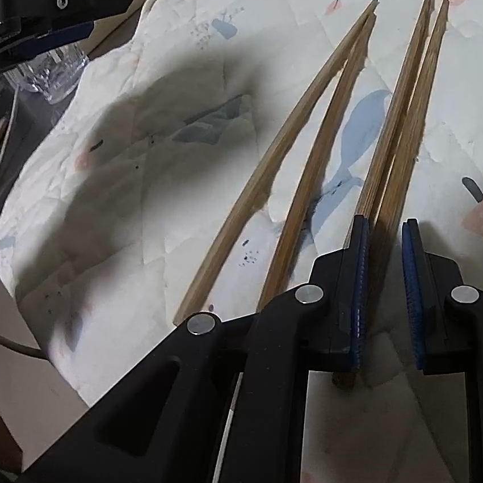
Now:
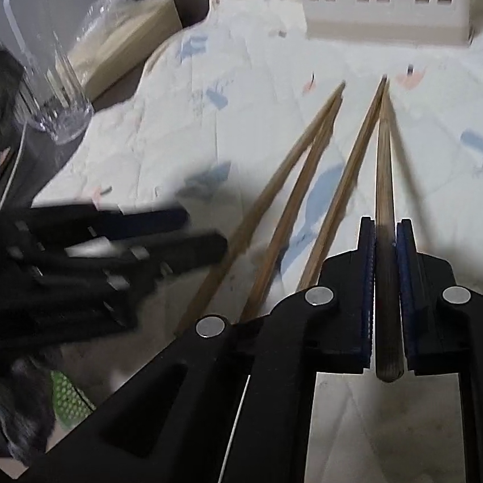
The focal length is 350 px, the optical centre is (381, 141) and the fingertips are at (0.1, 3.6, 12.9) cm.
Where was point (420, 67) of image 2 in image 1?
out of view
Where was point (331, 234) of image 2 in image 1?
[383, 176]
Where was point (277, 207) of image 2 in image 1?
[303, 147]
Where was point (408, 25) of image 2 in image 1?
out of view
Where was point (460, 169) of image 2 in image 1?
out of view
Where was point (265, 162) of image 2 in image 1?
[285, 92]
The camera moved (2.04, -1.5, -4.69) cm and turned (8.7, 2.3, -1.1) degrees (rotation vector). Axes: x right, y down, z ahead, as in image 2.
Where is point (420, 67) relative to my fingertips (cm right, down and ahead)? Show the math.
Same point in image 1: out of view, so can't triangulate
Estimated depth ≈ 31.9 cm
Right of the camera ≈ 3.7 cm
Down from the camera ≈ -6.8 cm
Offset = (right, down, depth) - fingertips = (3.7, -6.8, 31.9) - (0.1, 3.6, 12.9) = (3.6, -10.4, 19.0) cm
Between the fingers? no
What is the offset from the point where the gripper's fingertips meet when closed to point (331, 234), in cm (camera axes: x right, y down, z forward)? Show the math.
Same point in image 1: (383, 176)
Lens distortion: too large to triangulate
Estimated depth ≈ 19.1 cm
Right of the camera ≈ -2.8 cm
Down from the camera ≈ 5.3 cm
Offset = (right, down, depth) - fingertips = (-2.8, 5.3, 19.1) - (0.1, 3.6, 12.9) = (-2.9, 1.7, 6.2) cm
Between the fingers? no
